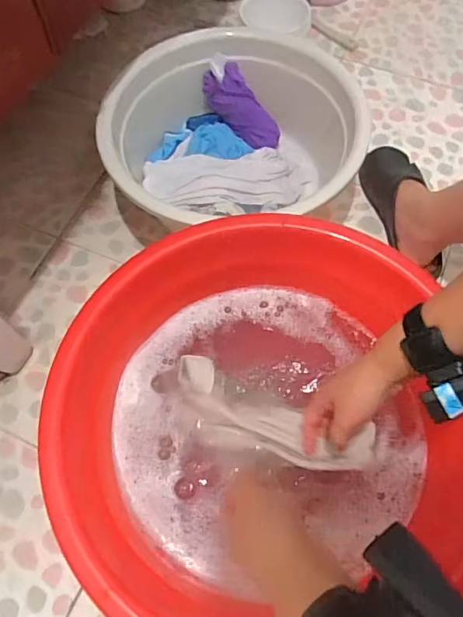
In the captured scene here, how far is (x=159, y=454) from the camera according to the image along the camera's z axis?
0.567 meters

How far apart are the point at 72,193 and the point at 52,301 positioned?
21.0cm

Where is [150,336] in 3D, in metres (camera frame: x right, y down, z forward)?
(-0.108, 0.037, 0.633)

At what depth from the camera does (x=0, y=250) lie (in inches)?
30.93

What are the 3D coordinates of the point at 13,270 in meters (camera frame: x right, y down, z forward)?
(-0.351, -0.062, 0.767)

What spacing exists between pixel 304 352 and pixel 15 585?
45.7 cm

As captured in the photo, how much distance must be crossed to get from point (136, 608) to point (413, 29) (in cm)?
108.4

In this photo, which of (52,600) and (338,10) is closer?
(52,600)

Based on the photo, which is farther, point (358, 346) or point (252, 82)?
point (252, 82)

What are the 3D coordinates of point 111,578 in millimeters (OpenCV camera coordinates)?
(-111, 251, 443)

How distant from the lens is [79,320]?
1.879 ft

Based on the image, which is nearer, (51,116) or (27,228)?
(27,228)

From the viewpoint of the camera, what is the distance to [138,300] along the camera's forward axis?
607mm

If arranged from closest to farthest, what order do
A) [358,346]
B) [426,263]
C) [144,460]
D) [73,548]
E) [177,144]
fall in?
[73,548] < [144,460] < [358,346] < [426,263] < [177,144]

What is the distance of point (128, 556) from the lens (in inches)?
18.98

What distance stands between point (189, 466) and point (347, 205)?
0.498m

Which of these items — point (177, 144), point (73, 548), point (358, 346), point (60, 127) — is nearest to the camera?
point (73, 548)

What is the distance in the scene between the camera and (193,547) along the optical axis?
53.4 cm

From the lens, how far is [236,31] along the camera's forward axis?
0.755m

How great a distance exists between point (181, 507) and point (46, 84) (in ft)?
2.677

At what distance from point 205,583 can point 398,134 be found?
0.772 meters

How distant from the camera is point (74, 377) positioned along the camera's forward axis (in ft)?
1.855

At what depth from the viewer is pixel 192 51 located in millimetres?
757
